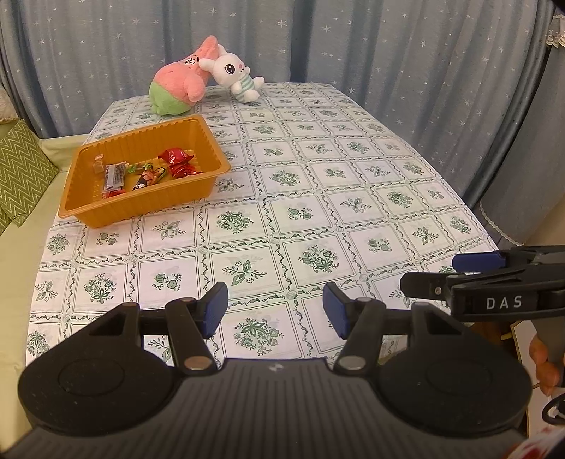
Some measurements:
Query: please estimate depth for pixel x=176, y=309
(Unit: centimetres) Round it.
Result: 9 centimetres
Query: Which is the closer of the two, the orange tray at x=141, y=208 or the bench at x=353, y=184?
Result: The orange tray
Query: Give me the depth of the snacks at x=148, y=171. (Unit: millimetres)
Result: 413 millimetres
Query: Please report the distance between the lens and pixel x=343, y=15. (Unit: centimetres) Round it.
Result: 69 centimetres
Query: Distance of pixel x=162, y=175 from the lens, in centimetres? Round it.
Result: 44 centimetres
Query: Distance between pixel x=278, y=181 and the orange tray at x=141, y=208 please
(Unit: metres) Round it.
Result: 0.24 metres
